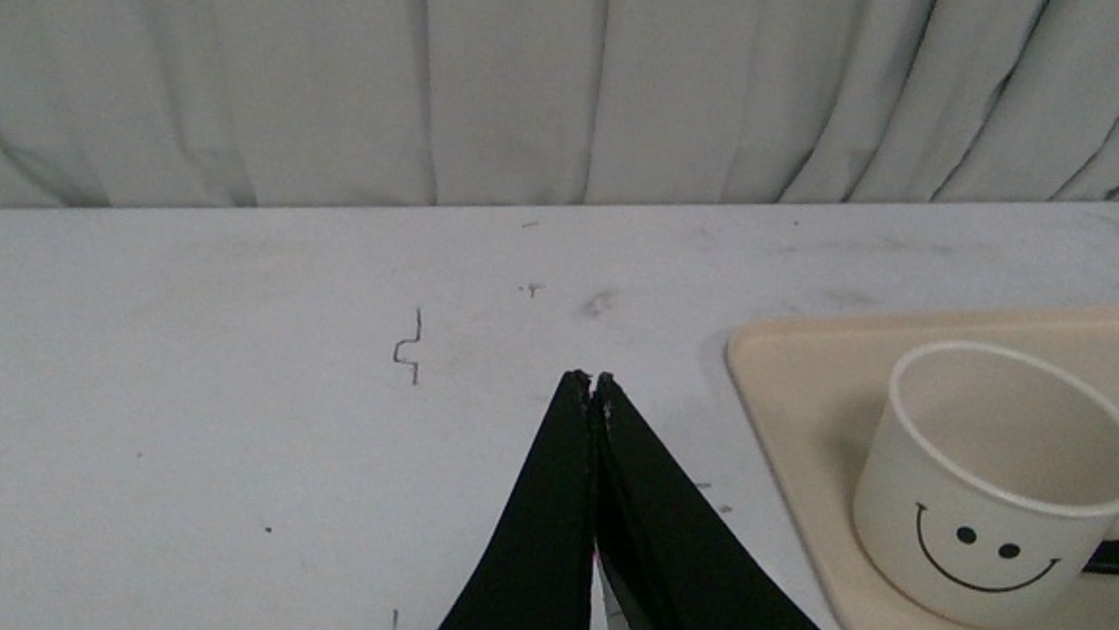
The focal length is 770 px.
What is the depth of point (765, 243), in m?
0.576
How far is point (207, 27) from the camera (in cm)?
51.8
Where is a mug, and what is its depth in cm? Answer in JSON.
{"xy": [981, 503], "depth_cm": 28.3}
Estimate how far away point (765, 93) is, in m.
0.561
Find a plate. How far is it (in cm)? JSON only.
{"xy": [802, 407], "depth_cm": 43.3}
